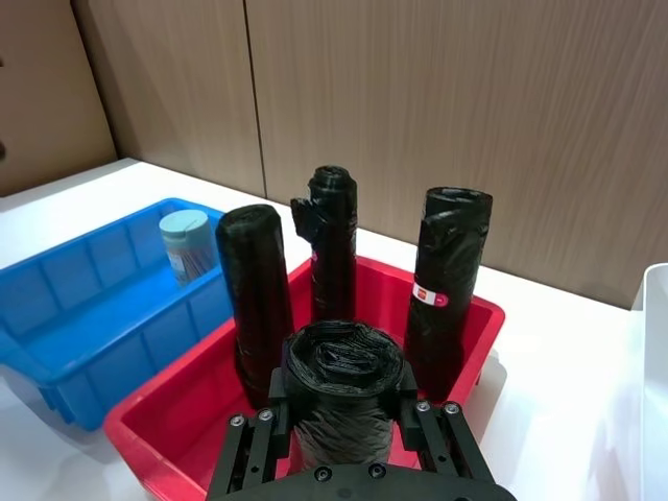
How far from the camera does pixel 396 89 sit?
18.12 inches

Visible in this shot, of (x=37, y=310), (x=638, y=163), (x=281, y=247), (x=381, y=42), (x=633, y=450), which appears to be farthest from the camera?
(x=381, y=42)

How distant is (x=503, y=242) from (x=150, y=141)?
25.49 inches

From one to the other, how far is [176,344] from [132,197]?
418 millimetres

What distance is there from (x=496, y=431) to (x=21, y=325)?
1.431 feet

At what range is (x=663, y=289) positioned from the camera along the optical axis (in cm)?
29.7

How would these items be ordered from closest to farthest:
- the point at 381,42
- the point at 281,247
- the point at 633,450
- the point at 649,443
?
1. the point at 633,450
2. the point at 281,247
3. the point at 649,443
4. the point at 381,42

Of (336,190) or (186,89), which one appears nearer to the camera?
(336,190)

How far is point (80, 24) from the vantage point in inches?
27.99

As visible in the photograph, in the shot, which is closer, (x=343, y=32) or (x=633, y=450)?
(x=633, y=450)

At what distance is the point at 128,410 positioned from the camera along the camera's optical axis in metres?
0.246

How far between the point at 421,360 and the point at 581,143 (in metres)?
0.257

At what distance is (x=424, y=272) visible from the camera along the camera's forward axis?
0.294 metres

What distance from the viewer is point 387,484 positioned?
0.351ft

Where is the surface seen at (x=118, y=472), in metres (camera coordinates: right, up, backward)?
(-0.152, -0.157, -0.289)

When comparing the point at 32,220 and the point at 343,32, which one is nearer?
the point at 343,32

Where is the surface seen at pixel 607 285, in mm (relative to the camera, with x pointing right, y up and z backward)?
(290, -36, -428)

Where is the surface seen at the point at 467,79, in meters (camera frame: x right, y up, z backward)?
(0.137, 0.173, -0.414)

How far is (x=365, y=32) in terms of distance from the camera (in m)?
0.450

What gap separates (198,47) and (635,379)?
635 mm

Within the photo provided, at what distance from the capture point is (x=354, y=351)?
149mm

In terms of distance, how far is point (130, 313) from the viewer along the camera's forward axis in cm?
43.2

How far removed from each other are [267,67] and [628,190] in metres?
0.441
